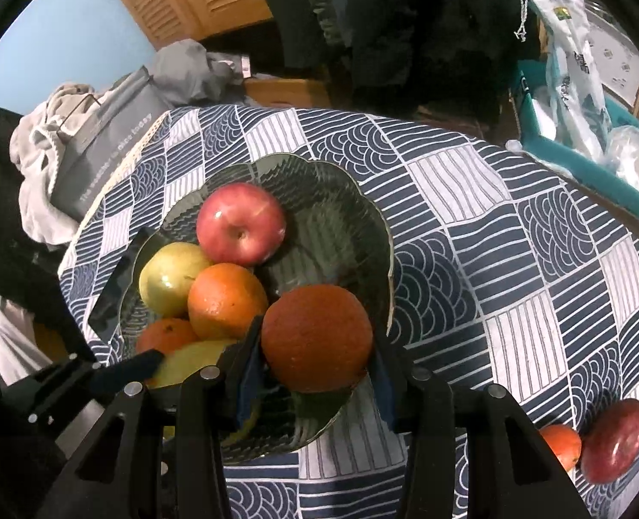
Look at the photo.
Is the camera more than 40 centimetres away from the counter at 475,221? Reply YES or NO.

NO

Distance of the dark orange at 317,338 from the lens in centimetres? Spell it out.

nine centimetres

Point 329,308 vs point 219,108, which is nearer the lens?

point 329,308

